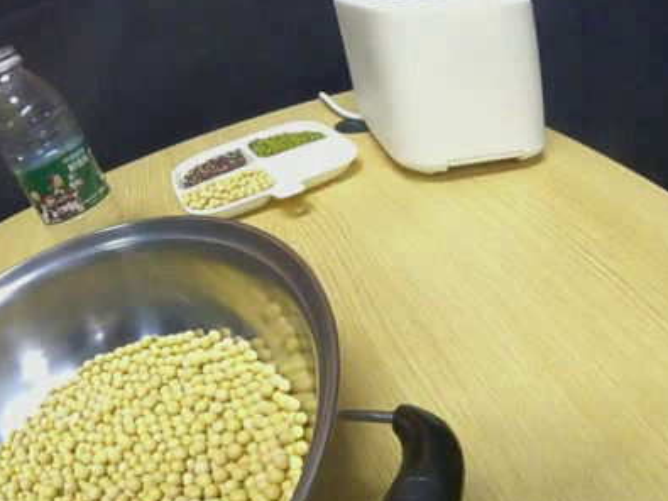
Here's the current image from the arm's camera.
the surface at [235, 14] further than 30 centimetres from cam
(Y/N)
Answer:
Y
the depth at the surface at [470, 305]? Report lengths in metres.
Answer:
0.272 metres or so.
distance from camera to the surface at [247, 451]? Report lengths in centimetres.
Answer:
It's 20.2 centimetres away.
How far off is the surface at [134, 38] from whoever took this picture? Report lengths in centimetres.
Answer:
Depth: 62.0 centimetres.
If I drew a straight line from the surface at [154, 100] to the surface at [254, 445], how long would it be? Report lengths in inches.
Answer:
Estimated: 23.7 inches.
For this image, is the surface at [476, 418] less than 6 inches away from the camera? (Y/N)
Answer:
N
